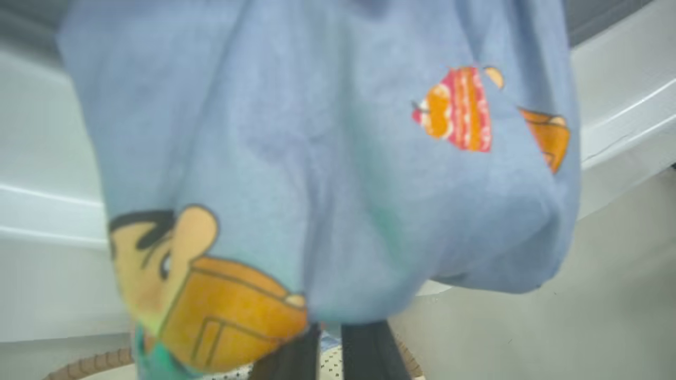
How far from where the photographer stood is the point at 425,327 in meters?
0.38

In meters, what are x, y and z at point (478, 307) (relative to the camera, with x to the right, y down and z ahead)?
(0.238, 0.209, 0.429)

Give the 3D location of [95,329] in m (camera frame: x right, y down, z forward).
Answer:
(-0.185, 0.112, 0.188)

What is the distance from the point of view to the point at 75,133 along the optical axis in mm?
83

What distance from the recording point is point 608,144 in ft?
0.46

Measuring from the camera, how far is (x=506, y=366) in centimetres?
38.1

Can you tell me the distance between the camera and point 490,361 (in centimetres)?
37.9

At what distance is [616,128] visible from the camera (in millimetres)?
136

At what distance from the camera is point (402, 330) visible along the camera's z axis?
1.207 feet

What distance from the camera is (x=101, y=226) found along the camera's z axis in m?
0.11

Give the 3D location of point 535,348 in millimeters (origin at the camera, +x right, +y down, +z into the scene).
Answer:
(333, 276, 416)

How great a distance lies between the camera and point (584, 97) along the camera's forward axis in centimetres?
12.3
